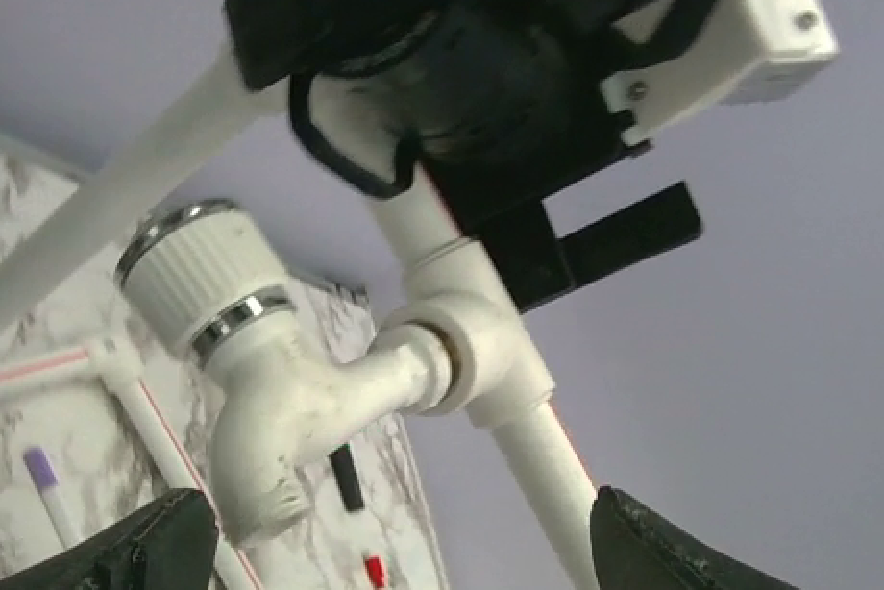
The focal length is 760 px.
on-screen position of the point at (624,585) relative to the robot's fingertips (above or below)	below
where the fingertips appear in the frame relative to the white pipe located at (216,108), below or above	below
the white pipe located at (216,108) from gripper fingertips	21 cm
